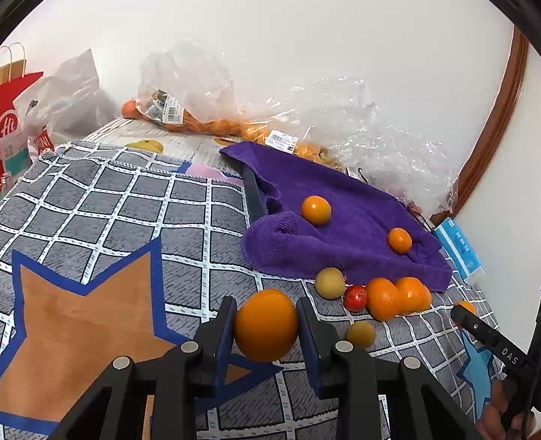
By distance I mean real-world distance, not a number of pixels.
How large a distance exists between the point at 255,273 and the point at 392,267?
0.475ft

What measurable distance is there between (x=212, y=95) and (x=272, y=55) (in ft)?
0.719

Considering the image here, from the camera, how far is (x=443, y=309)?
0.808ft

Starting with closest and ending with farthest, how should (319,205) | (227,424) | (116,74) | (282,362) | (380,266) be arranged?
(227,424), (282,362), (380,266), (319,205), (116,74)

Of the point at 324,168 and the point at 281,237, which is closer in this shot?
the point at 281,237

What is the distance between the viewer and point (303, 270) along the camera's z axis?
0.185 metres

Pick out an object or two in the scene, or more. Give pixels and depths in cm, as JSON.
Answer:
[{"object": "checked cloth", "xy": [119, 217], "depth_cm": 16.5}]

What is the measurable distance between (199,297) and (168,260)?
0.119 ft

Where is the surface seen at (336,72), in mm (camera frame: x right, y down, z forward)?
(150, -338, 431)

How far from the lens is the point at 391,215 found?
409mm

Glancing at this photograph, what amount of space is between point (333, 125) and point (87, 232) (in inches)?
18.10

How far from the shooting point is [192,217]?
198mm

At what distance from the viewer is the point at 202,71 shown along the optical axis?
26.3 centimetres

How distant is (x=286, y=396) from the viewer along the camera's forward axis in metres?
0.103

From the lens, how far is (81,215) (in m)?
0.148

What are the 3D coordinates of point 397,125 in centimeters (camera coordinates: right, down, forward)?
(33.4, -26.0, 51.0)

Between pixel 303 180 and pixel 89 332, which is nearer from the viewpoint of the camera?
pixel 89 332

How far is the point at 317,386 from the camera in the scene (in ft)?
0.194
